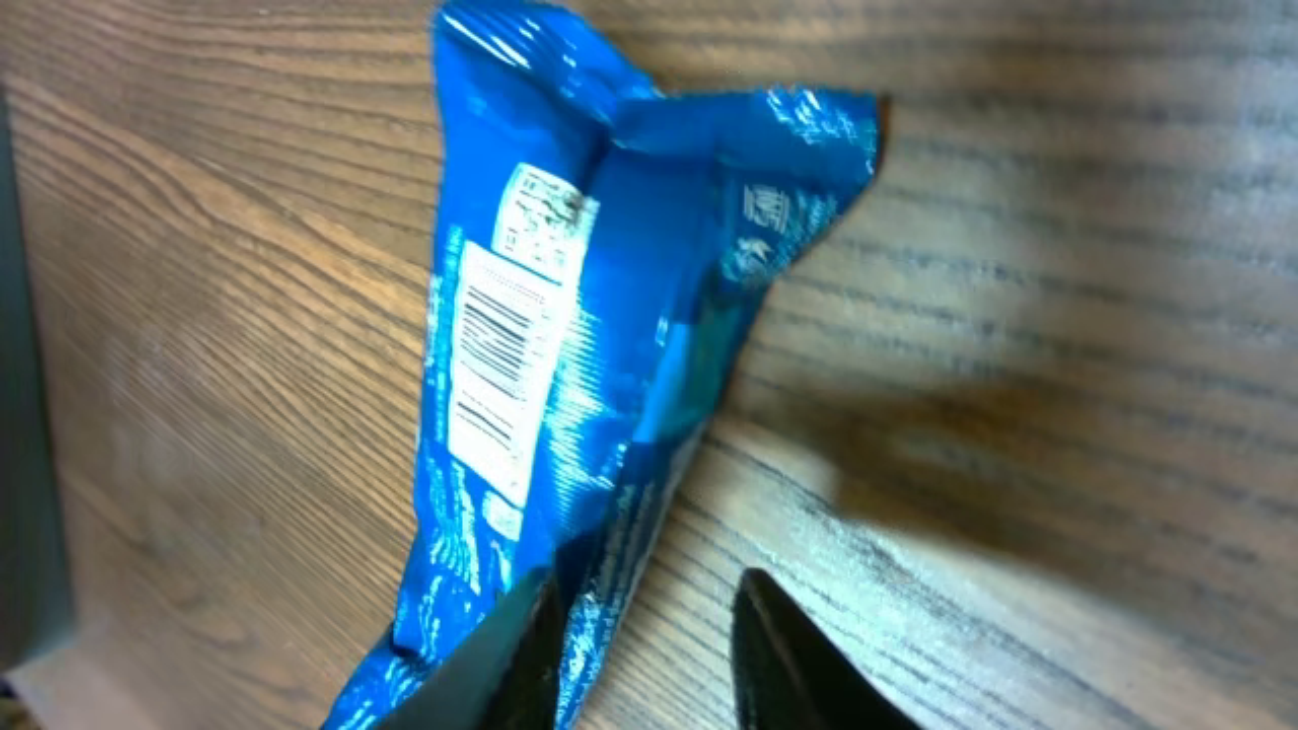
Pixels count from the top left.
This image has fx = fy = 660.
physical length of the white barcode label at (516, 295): 53 millimeters
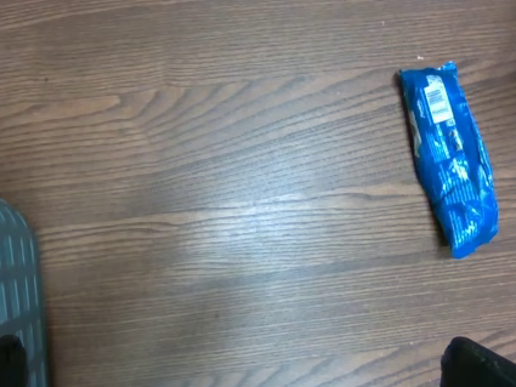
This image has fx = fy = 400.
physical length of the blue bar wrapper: 183 millimeters
